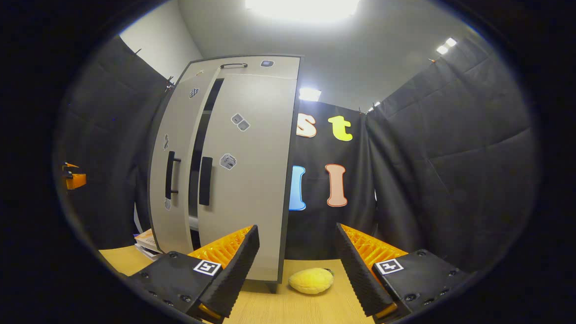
What depth would a depth sensor at the camera report for the spot at pixel column 393, row 229?
Options: 71.7 centimeters | 106.0 centimeters
71.7 centimeters
closest to cam between the spot at pixel column 426, row 116 and the spot at pixel column 336, row 166?
Options: the spot at pixel column 426, row 116 | the spot at pixel column 336, row 166
the spot at pixel column 426, row 116
Which one is farther, camera-wise: the spot at pixel column 397, row 129 or the spot at pixel column 419, row 203?
Options: the spot at pixel column 419, row 203 | the spot at pixel column 397, row 129
the spot at pixel column 397, row 129
Estimate, in the real 3D scene, the distance from the spot at pixel column 419, row 203 to the spot at pixel column 426, row 116.
Options: 88.0 centimeters | 30.4 centimeters | 51.8 centimeters
51.8 centimeters
Camera-to-spot at pixel column 303, row 148 range?
Options: 207.3 centimeters | 102.7 centimeters
102.7 centimeters
Estimate how far from the lens the spot at pixel column 387, row 134 is.
Options: 94.5 centimeters | 160.8 centimeters | 273.7 centimeters
94.5 centimeters
Give the 3D distance separating the spot at pixel column 397, row 129 and the spot at pixel column 336, row 166.
Options: 95.1 centimeters | 50.3 centimeters | 26.6 centimeters | 14.1 centimeters
50.3 centimeters
